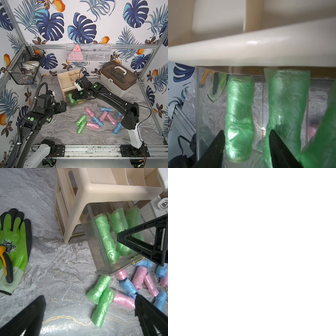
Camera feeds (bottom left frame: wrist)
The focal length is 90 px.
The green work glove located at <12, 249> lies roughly 305 millimetres from the fingertips.
